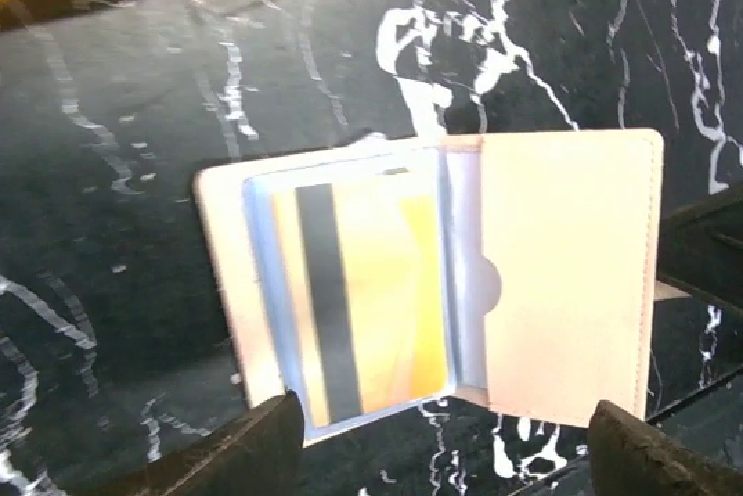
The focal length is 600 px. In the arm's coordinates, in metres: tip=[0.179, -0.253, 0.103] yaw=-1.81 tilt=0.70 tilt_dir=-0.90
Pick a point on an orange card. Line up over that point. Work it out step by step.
Orange card: pixel (372, 308)
Spot straight below the gripper: (340, 316)
Offset right in the picture ≈ 0.012 m
Offset up in the picture ≈ 0.002 m
Picture right, in the arm's axes = (cos(yaw), sin(yaw)) = (cos(-1.81), sin(-1.81)) = (-0.237, -0.972)
Picture up, in the arm's axes = (-sin(yaw), cos(yaw)) = (0.972, -0.237)
Move = offset right * picture right + offset up * picture up = 0.012 * (-0.237, -0.972) + 0.002 * (0.972, -0.237) = (-0.001, -0.012) m
Goal = tip + move = (0.179, -0.253) + (-0.001, -0.012) = (0.178, -0.265) m
Distance to move = sqrt((-0.001)^2 + (-0.012)^2) = 0.012 m
Already lined up (within 0.02 m)? 0.012 < 0.02, so yes
